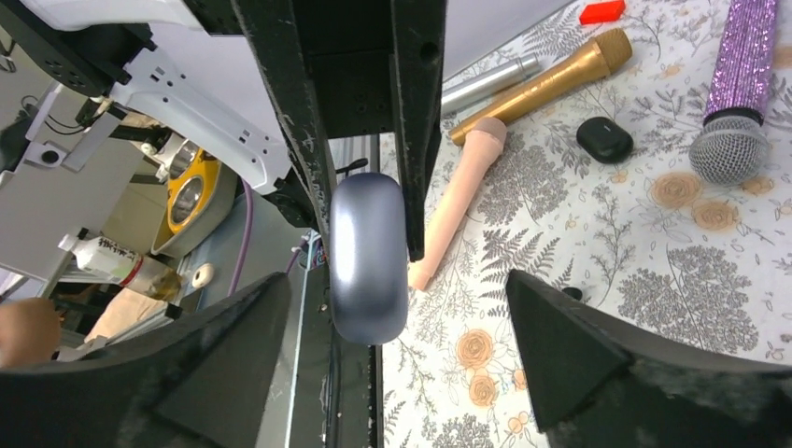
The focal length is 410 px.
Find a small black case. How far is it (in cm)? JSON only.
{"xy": [603, 139], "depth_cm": 40.9}
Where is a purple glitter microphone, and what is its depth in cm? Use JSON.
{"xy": [729, 148], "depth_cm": 30.9}
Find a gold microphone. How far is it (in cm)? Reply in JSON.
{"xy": [603, 53], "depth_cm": 44.8}
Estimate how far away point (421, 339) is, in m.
0.443
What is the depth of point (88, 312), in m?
2.401
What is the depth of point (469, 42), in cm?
72.9
